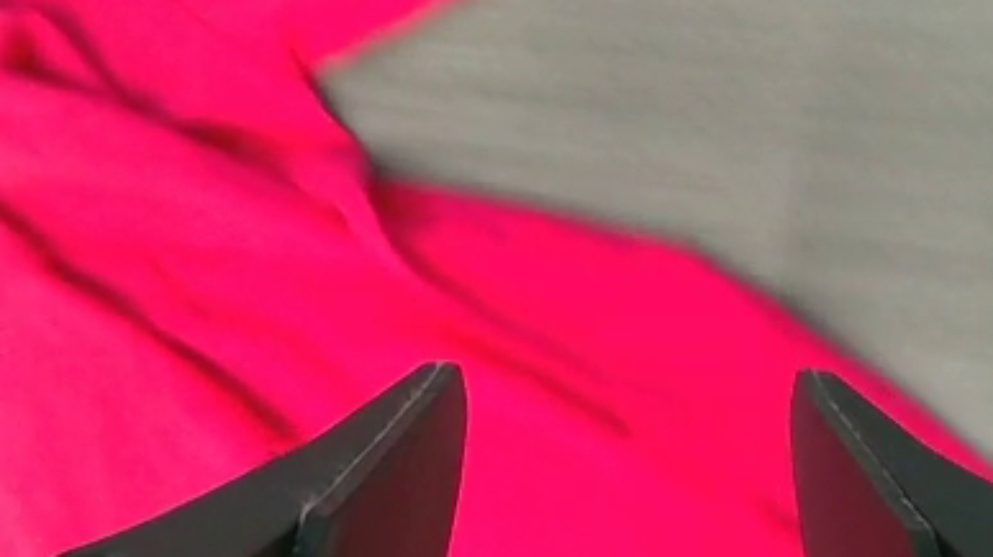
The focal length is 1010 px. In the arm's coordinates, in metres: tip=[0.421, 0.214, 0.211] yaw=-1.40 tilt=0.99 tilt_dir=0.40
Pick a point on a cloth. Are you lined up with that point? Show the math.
Cloth: pixel (132, 268)
Going straight down, the gripper lands at: (828, 372)
Gap right in the image ≈ -0.294 m
Gap up in the image ≈ 0.042 m
Image right, in the arm's axes = (cos(yaw), sin(yaw)) = (cos(-1.40), sin(-1.40)) = (0.170, -0.985)
Image up, in the arm's axes = (-sin(yaw), cos(yaw)) = (0.985, 0.170)
Move = gap right × image right + gap up × image up = -0.294 × (0.170, -0.985) + 0.042 × (0.985, 0.170) = (-0.009, 0.297) m
Goal = tip + move = (0.421, 0.214) + (-0.009, 0.297) = (0.412, 0.511) m
Length of the move = √((-0.009)² + 0.297²) = 0.297 m
Lined up (within 0.02 m)? 0.297 ≥ 0.02, so no
